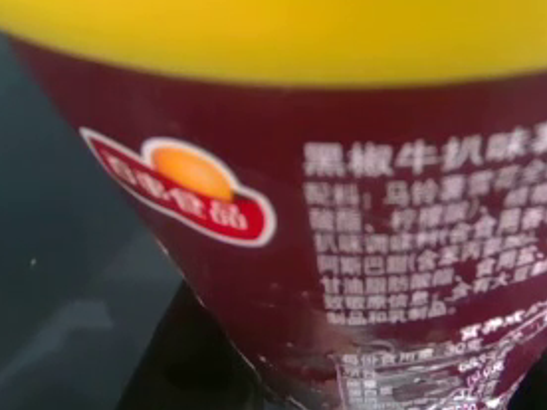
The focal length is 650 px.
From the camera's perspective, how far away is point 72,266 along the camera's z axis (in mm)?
231

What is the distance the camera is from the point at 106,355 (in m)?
0.220

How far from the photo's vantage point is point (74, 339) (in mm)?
221

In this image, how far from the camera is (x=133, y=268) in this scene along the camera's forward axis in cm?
23.2

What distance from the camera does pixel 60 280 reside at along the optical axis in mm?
229

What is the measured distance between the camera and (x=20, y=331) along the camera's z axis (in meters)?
0.221
